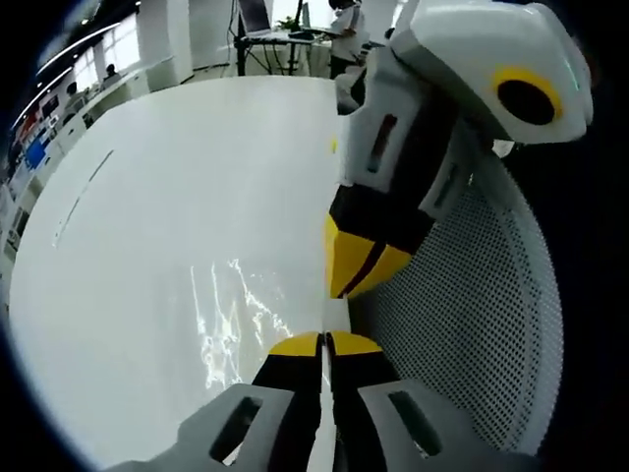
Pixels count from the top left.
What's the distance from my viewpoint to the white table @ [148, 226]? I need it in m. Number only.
0.213

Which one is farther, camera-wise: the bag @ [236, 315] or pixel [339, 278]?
bag @ [236, 315]

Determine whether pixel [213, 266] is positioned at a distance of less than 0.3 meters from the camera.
Yes.

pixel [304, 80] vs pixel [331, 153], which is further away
pixel [304, 80]

